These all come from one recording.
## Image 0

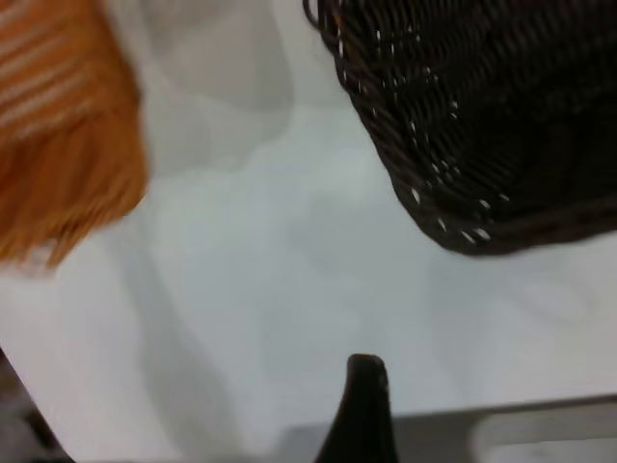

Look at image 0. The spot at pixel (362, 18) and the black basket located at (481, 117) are 83mm apart.
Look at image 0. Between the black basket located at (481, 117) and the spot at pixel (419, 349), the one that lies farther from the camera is the spot at pixel (419, 349).
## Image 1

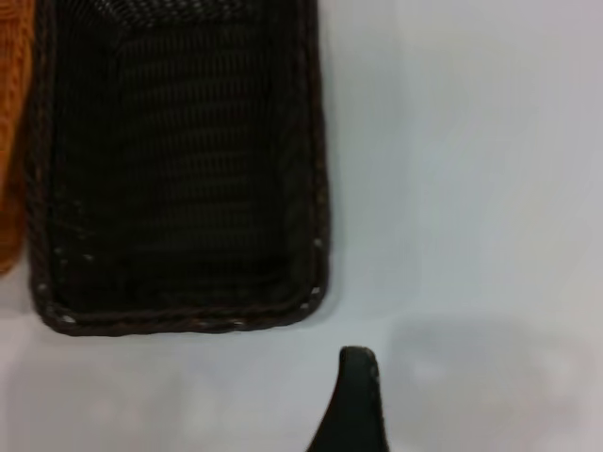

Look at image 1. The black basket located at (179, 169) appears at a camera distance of 493mm.
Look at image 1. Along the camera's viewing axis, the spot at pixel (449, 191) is 466mm out.
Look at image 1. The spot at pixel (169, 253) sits 480mm from the camera.
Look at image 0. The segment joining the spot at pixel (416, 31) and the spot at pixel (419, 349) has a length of 216mm.
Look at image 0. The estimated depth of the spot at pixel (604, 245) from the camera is 318mm.
